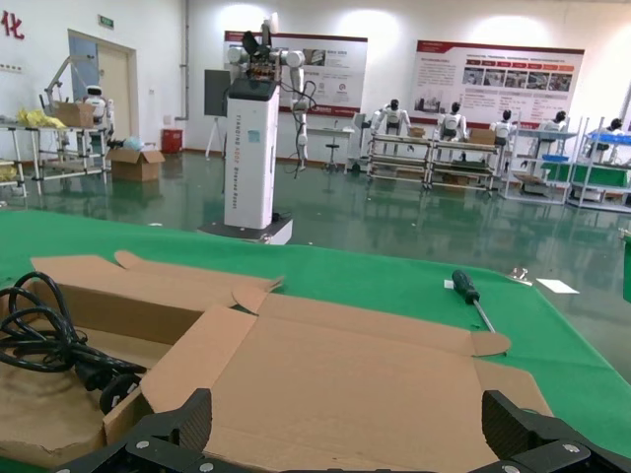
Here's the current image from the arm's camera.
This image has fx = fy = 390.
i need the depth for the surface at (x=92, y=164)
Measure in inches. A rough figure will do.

202

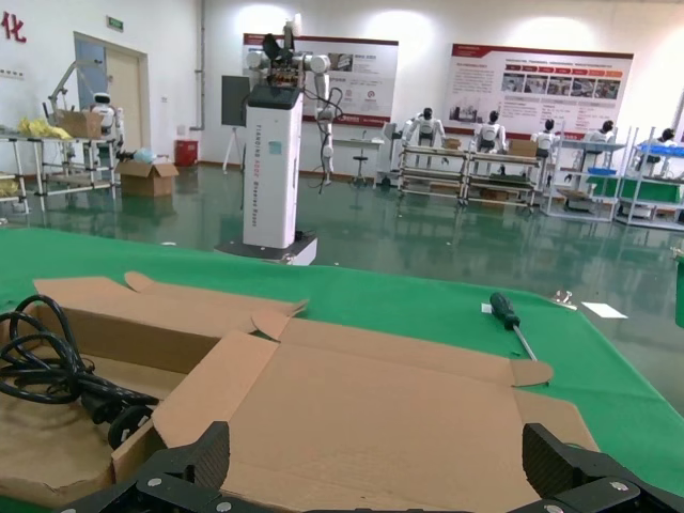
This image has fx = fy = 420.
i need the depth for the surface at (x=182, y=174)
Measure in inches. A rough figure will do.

258

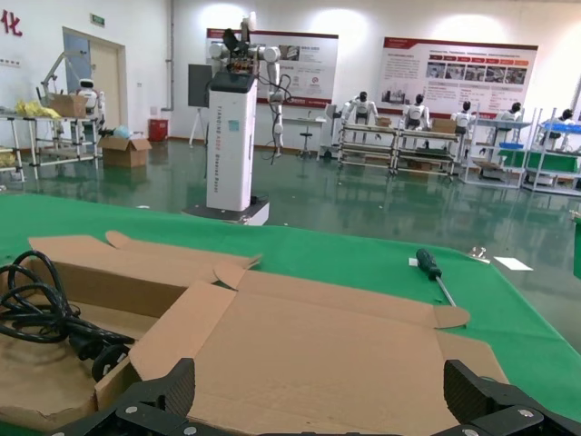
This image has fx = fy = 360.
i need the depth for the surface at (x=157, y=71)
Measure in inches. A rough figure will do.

270

